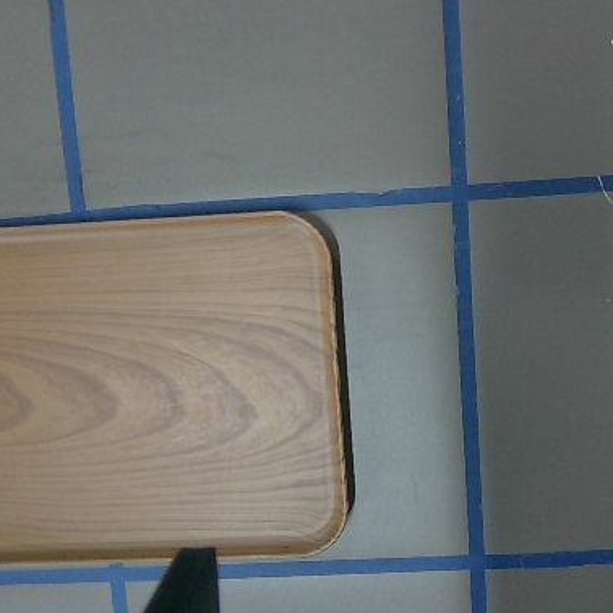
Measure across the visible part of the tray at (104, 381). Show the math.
True span: about 22.7 cm
Opposite edges: (96, 223), (114, 560)
Apparent span = sqrt((114 - 96)^2 + (560 - 223)^2) = 337 px
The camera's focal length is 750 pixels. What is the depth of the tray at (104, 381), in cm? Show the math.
Depth = focal length * true span / apparent span = 750 * 22.7 / 337 = 50.5 cm
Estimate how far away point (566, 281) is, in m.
0.473
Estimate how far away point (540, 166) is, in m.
0.465
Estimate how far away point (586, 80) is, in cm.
45.8
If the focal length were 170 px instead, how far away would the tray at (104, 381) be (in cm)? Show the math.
Depth = focal length * true span / apparent span = 170 * 22.7 / 337 = 11.5 cm
